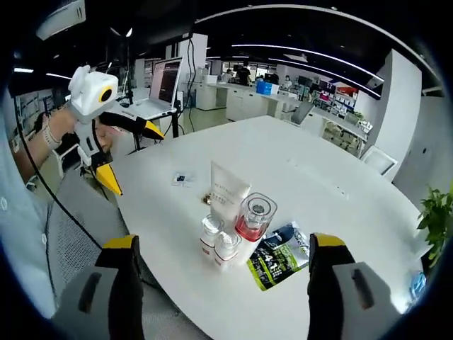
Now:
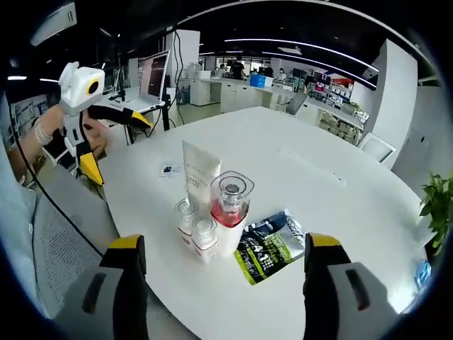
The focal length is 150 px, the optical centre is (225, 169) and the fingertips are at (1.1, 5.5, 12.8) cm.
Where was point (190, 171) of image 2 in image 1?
[217, 190]
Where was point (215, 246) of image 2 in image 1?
[235, 257]
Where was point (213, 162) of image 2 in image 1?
[244, 186]
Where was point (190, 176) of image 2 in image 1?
[217, 194]
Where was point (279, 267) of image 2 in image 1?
[287, 275]
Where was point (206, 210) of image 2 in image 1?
[231, 225]
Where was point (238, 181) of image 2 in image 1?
[263, 203]
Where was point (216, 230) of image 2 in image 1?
[239, 244]
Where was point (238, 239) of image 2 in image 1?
[253, 250]
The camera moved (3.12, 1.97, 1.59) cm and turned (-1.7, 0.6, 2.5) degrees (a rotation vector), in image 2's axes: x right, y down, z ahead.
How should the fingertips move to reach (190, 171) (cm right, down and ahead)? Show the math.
Same point in image 1: (217, 190)
Lens distortion: small
Without the rotation = (217, 190) rotated by (1.7, -0.6, -2.5) degrees = (216, 186)
Parallax in x = 216 - 190 = 26 px
Pixels from centre = 216 - 225 = -9 px
Depth = (focal length * move right - pixels from centre * move ahead) / parallax = (150 * 3.12 - (-9) * 1.59) / 26 = (468 - (-14.31)) / 26 = 482.31 / 26 = 18.6 cm
Right of the camera = (x - centre x) * depth / focal length = (190 - 225) * 18.6 / 150 = -4.3 cm
Down from the camera = (y - centre y) * depth / focal length = (171 - 169) * 18.6 / 150 = 0.2 cm
From the fingertips = (right, down, depth) - fingertips = (-4.3, 0.2, 18.6) - (1.1, 5.5, 12.8) = (-5.4, -5.3, 5.8) cm
Between the fingers? no
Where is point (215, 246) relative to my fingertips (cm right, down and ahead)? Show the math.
Same point in image 1: (235, 257)
Lens distortion: too large to triangulate
Estimated depth ≈ 19.0 cm
Right of the camera ≈ -1.3 cm
Down from the camera ≈ 10.7 cm
From the fingertips = (right, down, depth) - fingertips = (-1.3, 10.7, 19.0) - (1.1, 5.5, 12.8) = (-2.4, 5.2, 6.2) cm
Between the fingers? no
